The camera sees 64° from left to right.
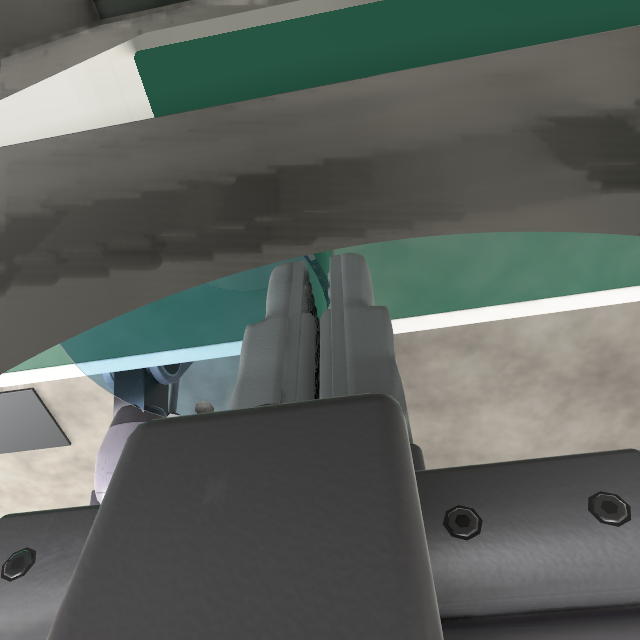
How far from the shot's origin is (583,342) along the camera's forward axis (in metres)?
1.400

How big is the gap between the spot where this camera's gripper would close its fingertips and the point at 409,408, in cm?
144.6

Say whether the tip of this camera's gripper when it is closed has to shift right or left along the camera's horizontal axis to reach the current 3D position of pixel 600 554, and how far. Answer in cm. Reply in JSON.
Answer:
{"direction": "right", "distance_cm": 3.1}

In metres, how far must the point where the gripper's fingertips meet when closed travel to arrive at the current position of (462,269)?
0.158

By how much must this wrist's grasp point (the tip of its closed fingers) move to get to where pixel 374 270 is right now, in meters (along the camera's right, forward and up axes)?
(0.030, 0.136, 0.021)

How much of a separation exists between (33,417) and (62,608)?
1776 mm

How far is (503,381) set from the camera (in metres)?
1.486

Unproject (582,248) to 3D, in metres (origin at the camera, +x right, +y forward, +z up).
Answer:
(0.145, 0.285, 0.040)

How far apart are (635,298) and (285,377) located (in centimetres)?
27.7

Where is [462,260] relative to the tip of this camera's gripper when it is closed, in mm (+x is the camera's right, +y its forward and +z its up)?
(79, 132, 26)

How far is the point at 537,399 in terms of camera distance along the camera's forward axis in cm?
152.7

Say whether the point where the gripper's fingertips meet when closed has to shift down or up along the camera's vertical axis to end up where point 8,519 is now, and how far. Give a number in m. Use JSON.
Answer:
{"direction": "down", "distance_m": 0.038}

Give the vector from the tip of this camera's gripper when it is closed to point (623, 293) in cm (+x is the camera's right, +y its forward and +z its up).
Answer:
(17.7, 14.5, 0.8)

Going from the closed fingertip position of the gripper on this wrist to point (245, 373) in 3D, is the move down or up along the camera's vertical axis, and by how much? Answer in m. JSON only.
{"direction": "down", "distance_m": 0.019}

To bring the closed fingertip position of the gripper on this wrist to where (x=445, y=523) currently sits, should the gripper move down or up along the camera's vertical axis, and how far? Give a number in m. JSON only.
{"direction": "down", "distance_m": 0.033}

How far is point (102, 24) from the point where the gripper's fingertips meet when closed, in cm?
16.6

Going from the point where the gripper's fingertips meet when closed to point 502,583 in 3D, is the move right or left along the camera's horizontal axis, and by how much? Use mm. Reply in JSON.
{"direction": "right", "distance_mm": 19}

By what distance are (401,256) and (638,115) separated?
0.873 ft

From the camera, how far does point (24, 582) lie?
0.227 ft

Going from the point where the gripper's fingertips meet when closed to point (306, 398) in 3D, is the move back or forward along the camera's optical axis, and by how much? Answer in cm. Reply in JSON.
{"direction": "back", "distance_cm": 5.4}
